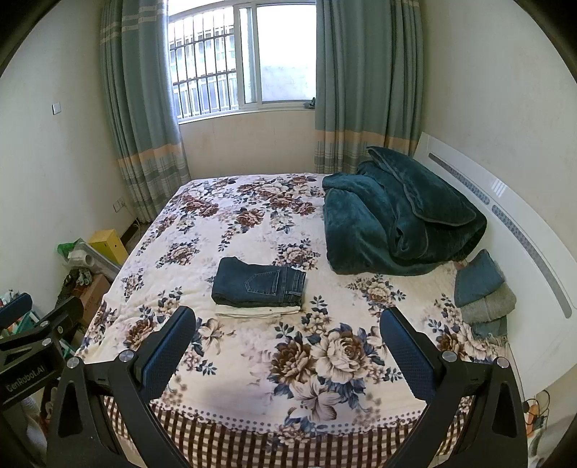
Query: Roughly how far is pixel (404,96) from the white garment near (258,310) in the actual scene? A rough figure will do.
Result: About 1.7 meters
Query: Which of pixel (145,152) or pixel (328,311) is the shorter distance from the camera?
Result: Pixel (328,311)
Query: What's the straight distance from pixel (371,386) over to pixel (145,152)? A rough figure will do.
Result: About 2.2 meters
